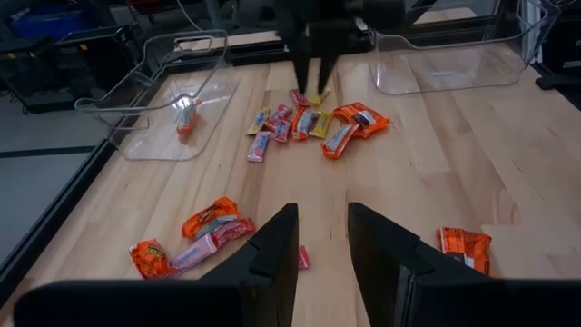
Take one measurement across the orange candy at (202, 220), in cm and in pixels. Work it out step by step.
True size ≈ 6.9 cm
Edge pixels: (181, 231), (236, 205)
Size in the image = sqrt((236 - 181)^2 + (231 - 205)^2) = 61 px
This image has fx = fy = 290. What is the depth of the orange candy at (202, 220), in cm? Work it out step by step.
Depth = focal length * true size / size in the image = 290 * 6.9 / 61 = 32.8 cm
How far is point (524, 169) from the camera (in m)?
0.354
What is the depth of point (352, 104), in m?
0.472
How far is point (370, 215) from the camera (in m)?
0.092
